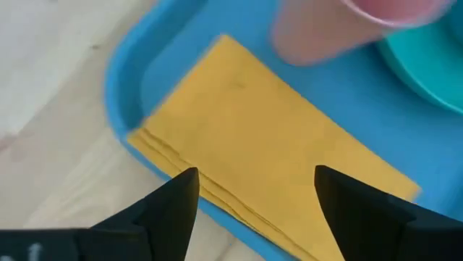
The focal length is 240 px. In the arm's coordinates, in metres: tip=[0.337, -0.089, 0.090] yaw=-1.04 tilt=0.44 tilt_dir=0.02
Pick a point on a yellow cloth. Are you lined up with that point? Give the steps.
Yellow cloth: pixel (235, 126)
Spot straight below the gripper: (223, 159)
Offset right in the image ~ 0.011 m
Offset up in the image ~ 0.027 m
Image right, in the arm's axes = (cos(yaw), sin(yaw)) = (cos(-1.04), sin(-1.04)) = (0.506, -0.862)
Image up, in the arm's axes = (-sin(yaw), cos(yaw)) = (0.862, 0.506)
Move = offset right * image right + offset up * image up = 0.011 * (0.506, -0.862) + 0.027 * (0.862, 0.506) = (0.029, 0.004) m
Goal = tip + move = (0.337, -0.089) + (0.029, 0.004) = (0.366, -0.085) m
Distance to move = sqrt(0.029**2 + 0.004**2) = 0.029 m
Lined up (within 0.02 m)? 0.029 >= 0.02, so no
